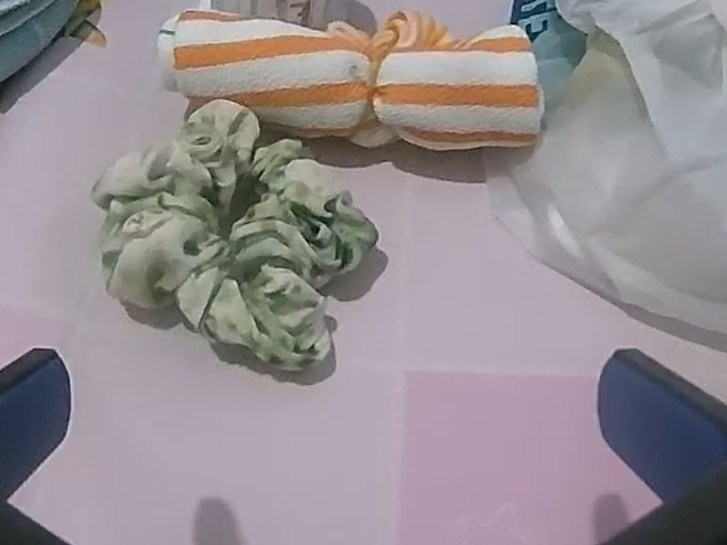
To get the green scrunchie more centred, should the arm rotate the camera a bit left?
Yes
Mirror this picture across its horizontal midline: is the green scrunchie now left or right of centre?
Left
